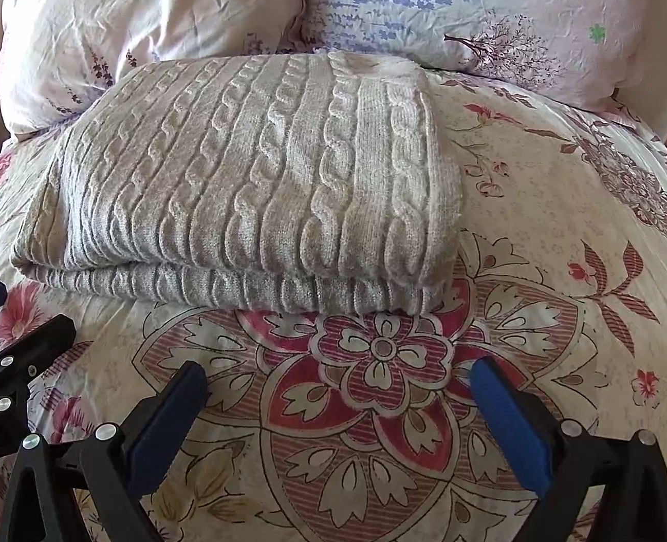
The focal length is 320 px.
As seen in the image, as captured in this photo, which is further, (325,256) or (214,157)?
(214,157)

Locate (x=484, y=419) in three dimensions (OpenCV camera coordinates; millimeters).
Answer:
(56, 55, 98)

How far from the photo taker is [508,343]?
115mm

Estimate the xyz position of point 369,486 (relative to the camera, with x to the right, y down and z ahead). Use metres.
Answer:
(0.012, 0.072, 0.088)

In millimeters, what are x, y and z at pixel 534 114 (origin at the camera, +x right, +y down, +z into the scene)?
(193, -151, 233)

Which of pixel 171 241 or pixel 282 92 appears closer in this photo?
pixel 171 241

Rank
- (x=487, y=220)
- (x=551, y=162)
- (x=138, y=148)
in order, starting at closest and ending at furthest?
(x=138, y=148) → (x=487, y=220) → (x=551, y=162)

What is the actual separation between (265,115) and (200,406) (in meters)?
0.123

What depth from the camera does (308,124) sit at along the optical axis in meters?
0.123

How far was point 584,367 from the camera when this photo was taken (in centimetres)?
10.3

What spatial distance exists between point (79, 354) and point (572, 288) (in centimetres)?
24.3

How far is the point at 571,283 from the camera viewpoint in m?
0.129

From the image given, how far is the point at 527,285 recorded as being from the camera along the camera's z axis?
13.0cm

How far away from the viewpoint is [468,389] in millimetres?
106

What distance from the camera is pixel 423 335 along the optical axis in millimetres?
120

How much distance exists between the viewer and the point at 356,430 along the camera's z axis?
3.93 inches

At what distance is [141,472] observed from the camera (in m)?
0.056

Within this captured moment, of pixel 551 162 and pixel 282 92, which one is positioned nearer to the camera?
pixel 282 92

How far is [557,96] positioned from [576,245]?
252 mm

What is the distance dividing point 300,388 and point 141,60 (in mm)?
365

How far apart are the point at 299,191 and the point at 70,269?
12.8cm

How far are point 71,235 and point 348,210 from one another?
0.443 ft

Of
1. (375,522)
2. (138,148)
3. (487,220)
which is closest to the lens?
(375,522)
